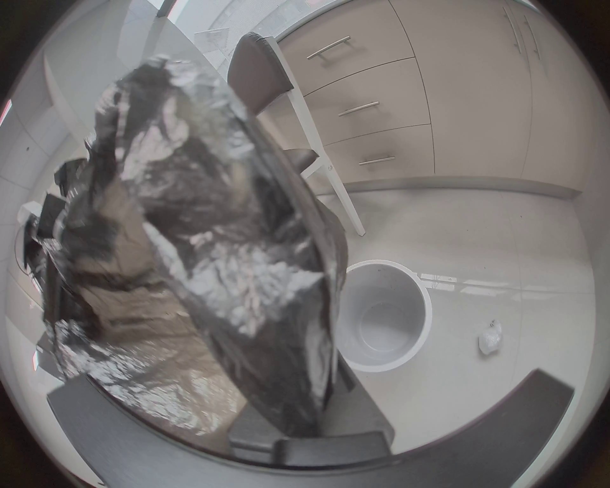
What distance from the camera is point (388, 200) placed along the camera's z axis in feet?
2.422

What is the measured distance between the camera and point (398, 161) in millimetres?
566

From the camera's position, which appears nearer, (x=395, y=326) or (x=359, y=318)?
(x=395, y=326)

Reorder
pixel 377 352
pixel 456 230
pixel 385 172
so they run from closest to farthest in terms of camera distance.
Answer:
pixel 377 352 → pixel 456 230 → pixel 385 172

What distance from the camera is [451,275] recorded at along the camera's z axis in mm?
424

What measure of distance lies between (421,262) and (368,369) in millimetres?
445

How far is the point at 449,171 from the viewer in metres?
0.477

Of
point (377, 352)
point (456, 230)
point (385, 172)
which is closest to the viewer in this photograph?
point (377, 352)

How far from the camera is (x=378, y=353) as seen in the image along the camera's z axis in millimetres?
403

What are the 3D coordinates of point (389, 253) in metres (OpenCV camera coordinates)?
(0.330, 0.038, 0.596)

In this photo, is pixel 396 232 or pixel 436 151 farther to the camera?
pixel 396 232

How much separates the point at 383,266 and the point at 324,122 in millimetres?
575

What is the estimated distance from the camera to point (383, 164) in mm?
613

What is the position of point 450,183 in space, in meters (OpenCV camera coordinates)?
(0.651, -0.268, 0.559)

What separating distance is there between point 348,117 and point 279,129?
32.5cm

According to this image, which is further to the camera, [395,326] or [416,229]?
[416,229]

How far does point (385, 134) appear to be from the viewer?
499 mm

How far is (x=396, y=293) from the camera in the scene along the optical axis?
41.0 centimetres

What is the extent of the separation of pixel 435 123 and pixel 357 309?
662 millimetres

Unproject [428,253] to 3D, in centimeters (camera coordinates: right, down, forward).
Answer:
(44.7, 3.4, 51.0)

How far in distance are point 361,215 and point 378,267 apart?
482 mm

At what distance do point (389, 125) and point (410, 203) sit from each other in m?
0.359

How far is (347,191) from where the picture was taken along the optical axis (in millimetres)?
921
